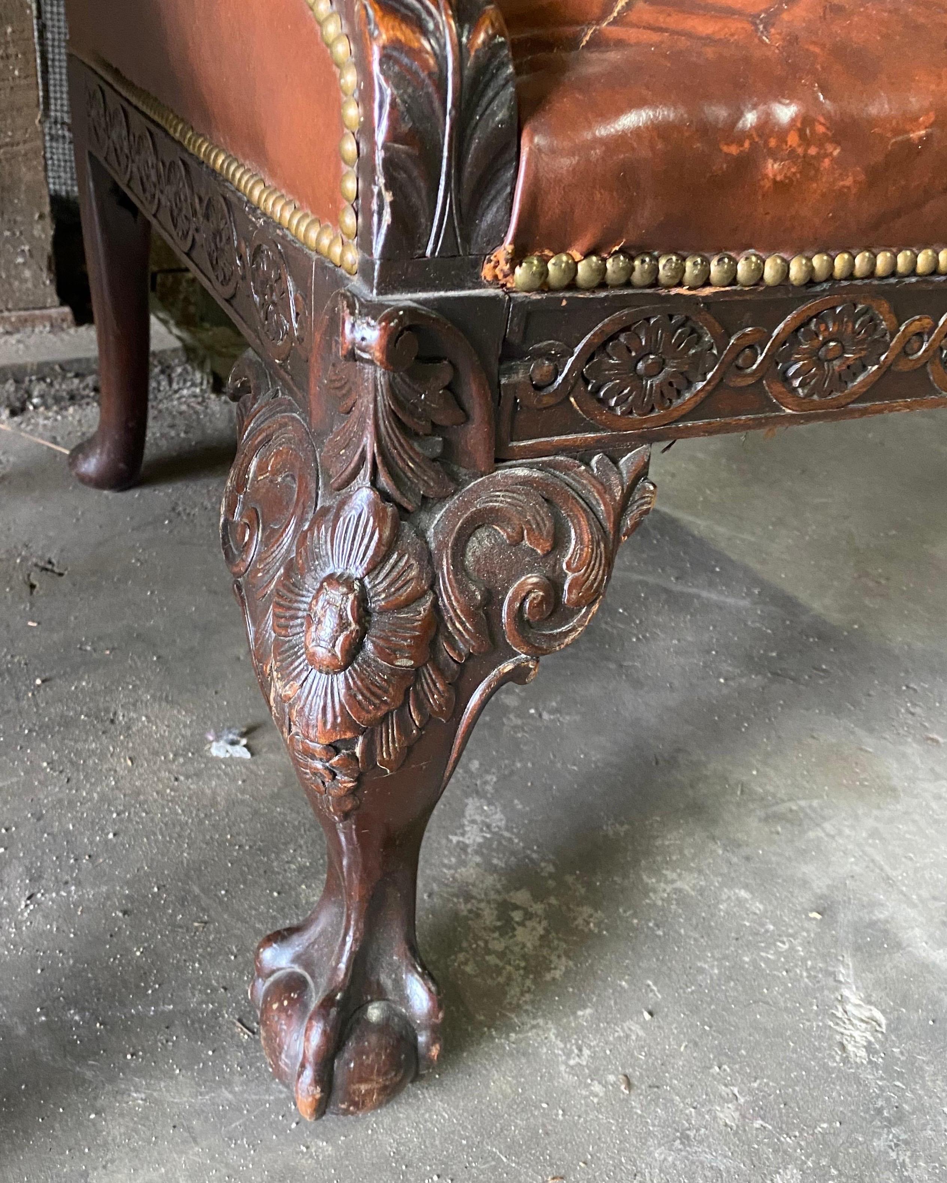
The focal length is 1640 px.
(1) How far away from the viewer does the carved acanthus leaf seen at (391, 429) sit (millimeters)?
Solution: 670mm
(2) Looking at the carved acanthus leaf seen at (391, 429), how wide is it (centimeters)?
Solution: 5.5cm
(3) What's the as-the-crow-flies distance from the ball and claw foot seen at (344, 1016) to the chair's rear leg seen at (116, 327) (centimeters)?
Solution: 62.6cm
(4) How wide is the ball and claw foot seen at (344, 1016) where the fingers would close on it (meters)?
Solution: 0.090m
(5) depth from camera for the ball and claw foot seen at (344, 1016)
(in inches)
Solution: 30.9in
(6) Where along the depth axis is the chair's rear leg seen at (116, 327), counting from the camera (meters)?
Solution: 1.219m
